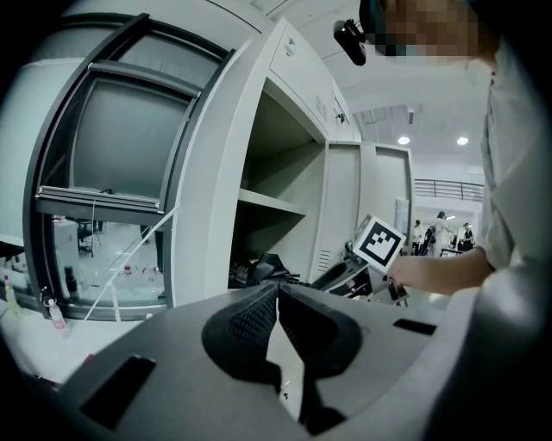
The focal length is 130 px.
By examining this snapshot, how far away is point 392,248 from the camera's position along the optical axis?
0.153 meters

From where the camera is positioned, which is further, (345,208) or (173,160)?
(173,160)

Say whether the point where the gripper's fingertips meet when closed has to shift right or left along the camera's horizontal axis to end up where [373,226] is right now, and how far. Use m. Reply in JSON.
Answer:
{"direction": "right", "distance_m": 0.138}

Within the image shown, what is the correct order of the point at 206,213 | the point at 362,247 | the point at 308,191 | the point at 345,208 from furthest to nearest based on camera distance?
the point at 308,191 > the point at 345,208 > the point at 362,247 > the point at 206,213

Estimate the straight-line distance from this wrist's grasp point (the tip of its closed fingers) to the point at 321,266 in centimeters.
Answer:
27.3

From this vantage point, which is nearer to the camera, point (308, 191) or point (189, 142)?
point (308, 191)

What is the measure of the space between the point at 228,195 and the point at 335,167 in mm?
313

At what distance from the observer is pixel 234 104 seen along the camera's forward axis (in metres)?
0.147

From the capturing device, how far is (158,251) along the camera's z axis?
66.8cm

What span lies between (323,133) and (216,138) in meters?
0.298

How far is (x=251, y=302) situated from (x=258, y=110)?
0.363 metres

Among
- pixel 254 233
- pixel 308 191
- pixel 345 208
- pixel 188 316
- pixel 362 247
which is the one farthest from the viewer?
pixel 254 233

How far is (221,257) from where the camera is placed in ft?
0.485

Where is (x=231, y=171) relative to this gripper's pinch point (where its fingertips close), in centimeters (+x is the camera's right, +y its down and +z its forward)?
(-6.2, -11.1, 3.7)

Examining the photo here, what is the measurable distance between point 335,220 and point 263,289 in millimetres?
298

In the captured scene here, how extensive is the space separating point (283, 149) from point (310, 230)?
0.329 meters

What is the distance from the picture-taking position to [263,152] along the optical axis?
0.513m

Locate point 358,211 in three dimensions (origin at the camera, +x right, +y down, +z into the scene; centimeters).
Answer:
(21.2, -2.1, 30.3)

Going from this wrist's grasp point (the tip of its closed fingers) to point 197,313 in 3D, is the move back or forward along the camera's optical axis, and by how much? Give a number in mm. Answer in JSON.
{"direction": "back", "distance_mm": 56}

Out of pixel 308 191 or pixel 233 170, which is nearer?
pixel 233 170

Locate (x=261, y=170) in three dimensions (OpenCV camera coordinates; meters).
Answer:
(-0.064, -0.222, 0.558)

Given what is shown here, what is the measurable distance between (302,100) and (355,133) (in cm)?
66.9

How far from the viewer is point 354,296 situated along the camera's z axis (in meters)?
0.205

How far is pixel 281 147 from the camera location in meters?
0.461

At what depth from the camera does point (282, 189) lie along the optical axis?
46.9 centimetres

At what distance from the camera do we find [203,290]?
0.138 m

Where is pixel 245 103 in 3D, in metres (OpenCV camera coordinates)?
(-0.043, -0.163, 0.144)
